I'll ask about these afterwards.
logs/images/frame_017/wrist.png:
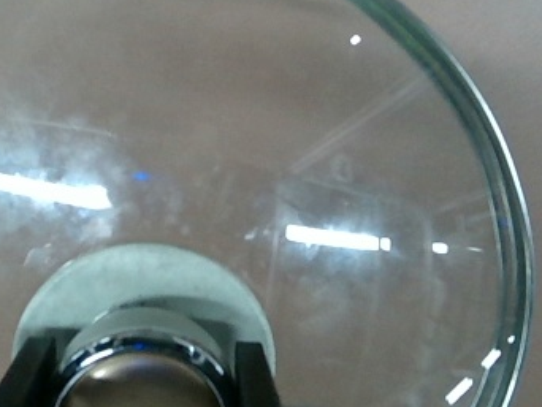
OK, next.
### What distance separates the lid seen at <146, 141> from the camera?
269mm

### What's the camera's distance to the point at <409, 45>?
177mm

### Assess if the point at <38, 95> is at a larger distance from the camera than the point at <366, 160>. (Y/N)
N

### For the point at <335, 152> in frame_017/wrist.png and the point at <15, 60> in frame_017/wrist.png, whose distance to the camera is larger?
the point at <335, 152> in frame_017/wrist.png

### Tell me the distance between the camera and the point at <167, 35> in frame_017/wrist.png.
265mm

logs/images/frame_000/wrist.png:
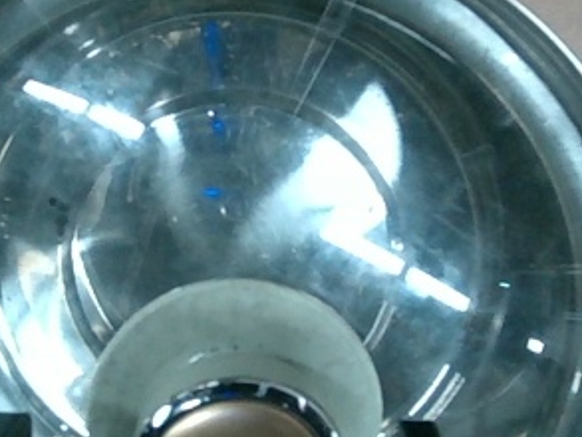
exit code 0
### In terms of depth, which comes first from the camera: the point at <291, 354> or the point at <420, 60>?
the point at <291, 354>

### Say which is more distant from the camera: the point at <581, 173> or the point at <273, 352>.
the point at <581, 173>

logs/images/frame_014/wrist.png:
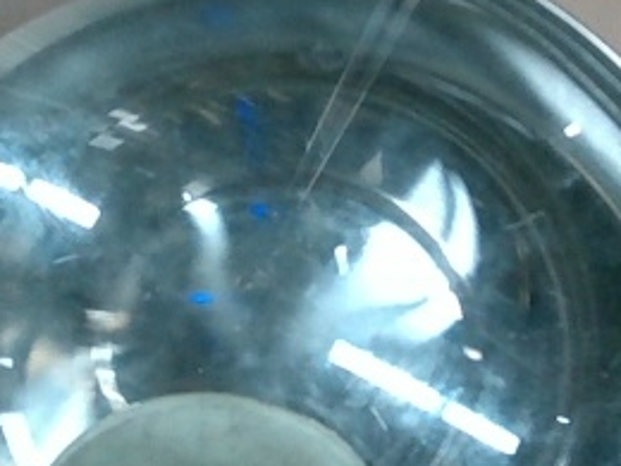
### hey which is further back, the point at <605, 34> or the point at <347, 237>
the point at <605, 34>

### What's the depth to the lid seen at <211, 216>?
222mm

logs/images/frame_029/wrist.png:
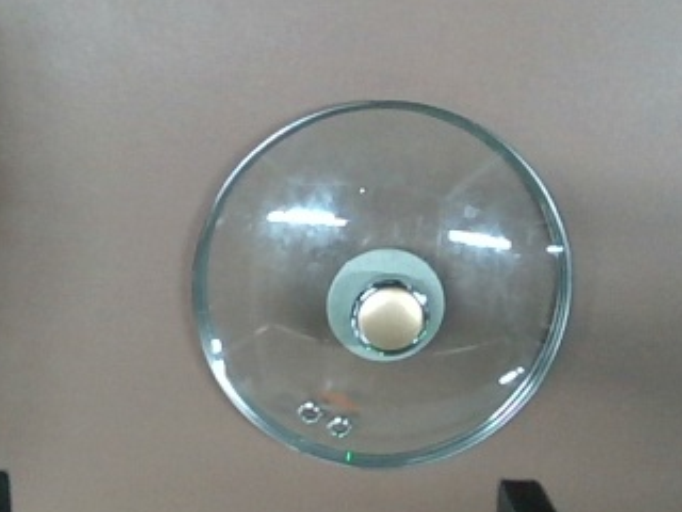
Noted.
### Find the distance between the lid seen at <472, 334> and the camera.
544mm

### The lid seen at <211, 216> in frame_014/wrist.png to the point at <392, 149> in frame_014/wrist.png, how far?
46mm

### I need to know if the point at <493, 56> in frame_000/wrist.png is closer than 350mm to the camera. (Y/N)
Y

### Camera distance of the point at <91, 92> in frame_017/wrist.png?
256mm

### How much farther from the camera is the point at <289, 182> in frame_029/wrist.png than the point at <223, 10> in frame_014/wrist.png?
316mm

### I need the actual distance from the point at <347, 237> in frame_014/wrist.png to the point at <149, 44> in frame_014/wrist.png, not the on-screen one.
65mm

